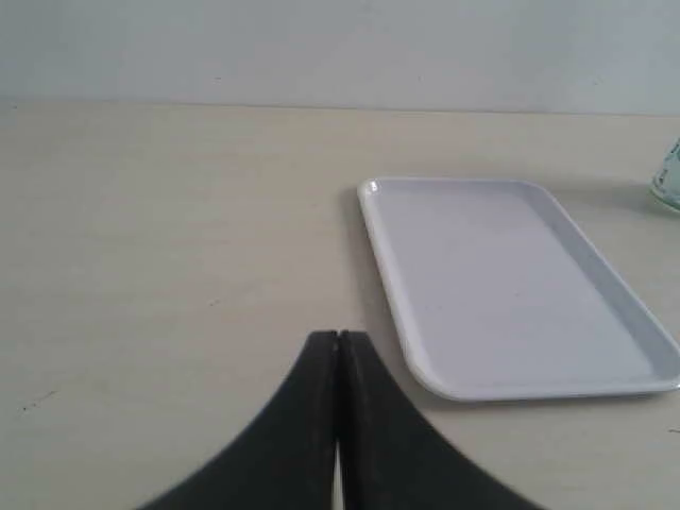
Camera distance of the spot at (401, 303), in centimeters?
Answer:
About 37.7cm
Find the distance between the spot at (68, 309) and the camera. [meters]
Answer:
About 0.353m
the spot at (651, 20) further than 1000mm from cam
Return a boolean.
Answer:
False
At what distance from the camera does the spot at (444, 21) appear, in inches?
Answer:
About 24.6in
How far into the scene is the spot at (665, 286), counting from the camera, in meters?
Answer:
About 0.433m
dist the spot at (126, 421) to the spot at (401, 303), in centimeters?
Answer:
About 19.1cm
